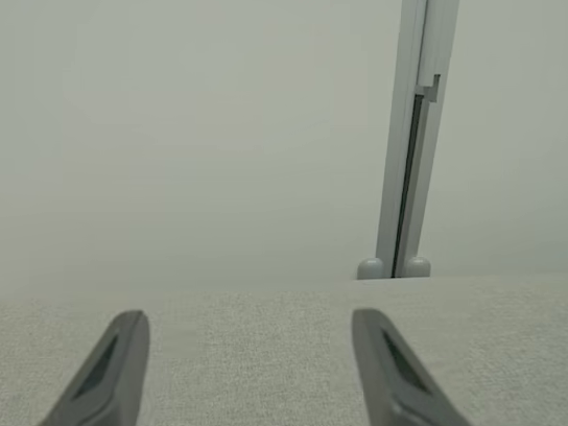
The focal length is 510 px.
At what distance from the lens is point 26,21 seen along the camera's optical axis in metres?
0.66

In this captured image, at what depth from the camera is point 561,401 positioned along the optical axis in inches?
11.37

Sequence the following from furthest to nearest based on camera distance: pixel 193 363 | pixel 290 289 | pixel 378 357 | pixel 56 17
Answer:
pixel 56 17, pixel 290 289, pixel 193 363, pixel 378 357

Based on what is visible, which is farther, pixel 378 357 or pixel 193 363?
pixel 193 363

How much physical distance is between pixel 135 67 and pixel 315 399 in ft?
1.77

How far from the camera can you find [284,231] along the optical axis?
0.78 m

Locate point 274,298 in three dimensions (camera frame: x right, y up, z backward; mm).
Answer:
(-6, -72, -426)

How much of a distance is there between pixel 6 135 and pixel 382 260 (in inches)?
22.80

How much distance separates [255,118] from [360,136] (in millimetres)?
151

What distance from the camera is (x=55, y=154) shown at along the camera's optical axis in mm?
714

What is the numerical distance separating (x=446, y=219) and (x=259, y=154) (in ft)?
1.00

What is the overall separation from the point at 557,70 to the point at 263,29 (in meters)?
0.40

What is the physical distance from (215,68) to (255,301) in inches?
15.32

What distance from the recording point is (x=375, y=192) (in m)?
0.78

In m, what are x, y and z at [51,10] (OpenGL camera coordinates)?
(-0.287, 0.250, -0.659)

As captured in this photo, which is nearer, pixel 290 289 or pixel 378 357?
pixel 378 357

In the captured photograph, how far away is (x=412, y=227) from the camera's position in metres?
0.80

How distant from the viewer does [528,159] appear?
774mm

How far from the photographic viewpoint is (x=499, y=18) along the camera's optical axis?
708 mm

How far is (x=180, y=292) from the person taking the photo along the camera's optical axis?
1.438 feet

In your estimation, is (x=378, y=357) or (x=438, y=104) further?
(x=438, y=104)

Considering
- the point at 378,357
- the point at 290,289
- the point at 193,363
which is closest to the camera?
the point at 378,357

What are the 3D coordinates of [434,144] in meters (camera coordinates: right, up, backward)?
(0.219, 0.096, -0.758)
